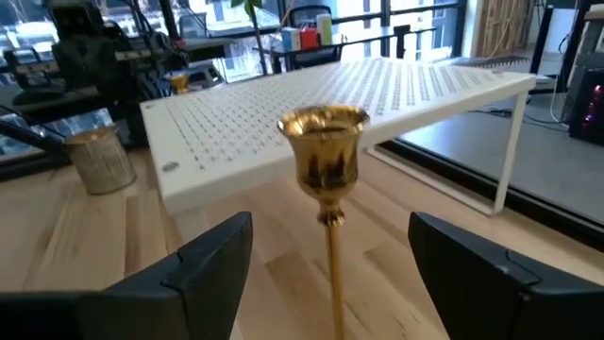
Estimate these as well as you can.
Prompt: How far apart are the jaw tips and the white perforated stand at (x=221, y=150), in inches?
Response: ~4.4 in.

